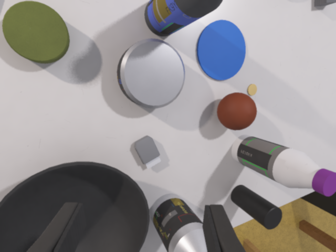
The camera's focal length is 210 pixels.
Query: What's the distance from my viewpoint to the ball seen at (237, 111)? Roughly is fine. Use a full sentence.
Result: The z-distance from the camera to the ball seen at (237, 111) is 293 mm.
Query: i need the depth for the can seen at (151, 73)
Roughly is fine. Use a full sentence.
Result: Relative to the camera, the can seen at (151, 73) sits at a depth of 254 mm.
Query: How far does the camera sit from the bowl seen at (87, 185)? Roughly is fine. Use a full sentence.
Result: The bowl seen at (87, 185) is at a depth of 281 mm.
